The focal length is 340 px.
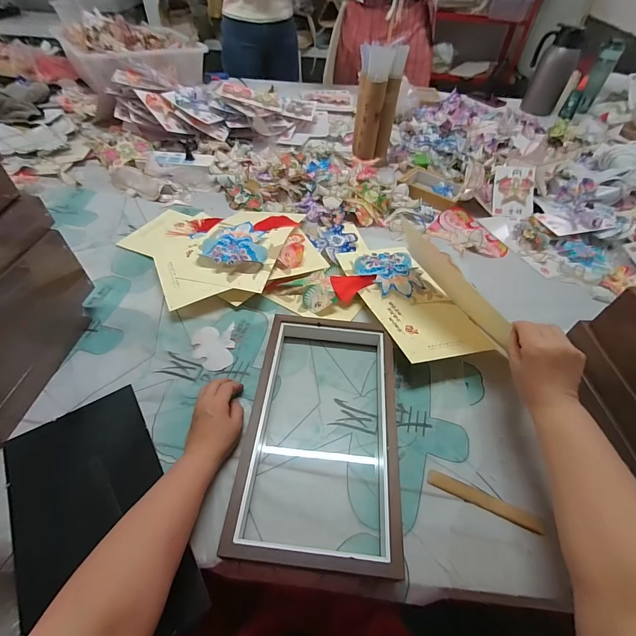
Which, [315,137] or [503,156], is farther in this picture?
[315,137]

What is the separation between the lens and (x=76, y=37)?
1253 millimetres

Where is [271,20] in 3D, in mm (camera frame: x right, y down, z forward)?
(-212, -1344, 1561)

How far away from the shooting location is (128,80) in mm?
1040

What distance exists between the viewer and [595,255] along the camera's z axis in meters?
0.800

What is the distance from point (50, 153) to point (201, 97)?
48.8cm

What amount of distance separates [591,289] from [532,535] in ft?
1.925

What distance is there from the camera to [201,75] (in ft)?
4.791

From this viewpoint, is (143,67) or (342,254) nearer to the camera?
(342,254)

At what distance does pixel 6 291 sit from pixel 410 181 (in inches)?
37.83

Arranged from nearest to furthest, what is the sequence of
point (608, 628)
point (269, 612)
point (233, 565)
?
point (608, 628) < point (233, 565) < point (269, 612)

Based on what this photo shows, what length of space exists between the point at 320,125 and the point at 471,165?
0.616 m

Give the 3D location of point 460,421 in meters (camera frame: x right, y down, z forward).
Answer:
(0.215, 0.156, 0.512)

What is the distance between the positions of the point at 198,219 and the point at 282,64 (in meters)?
1.346

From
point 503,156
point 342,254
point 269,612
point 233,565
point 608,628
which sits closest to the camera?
point 608,628

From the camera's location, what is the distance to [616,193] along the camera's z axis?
91.1cm

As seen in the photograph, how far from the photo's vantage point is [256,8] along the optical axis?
1519mm

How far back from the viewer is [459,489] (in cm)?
44.9

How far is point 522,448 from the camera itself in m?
0.495

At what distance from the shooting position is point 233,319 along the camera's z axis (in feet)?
2.083

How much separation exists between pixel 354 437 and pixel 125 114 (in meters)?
1.167

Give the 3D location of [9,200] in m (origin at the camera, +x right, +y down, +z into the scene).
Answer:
(-0.412, -0.156, 0.456)
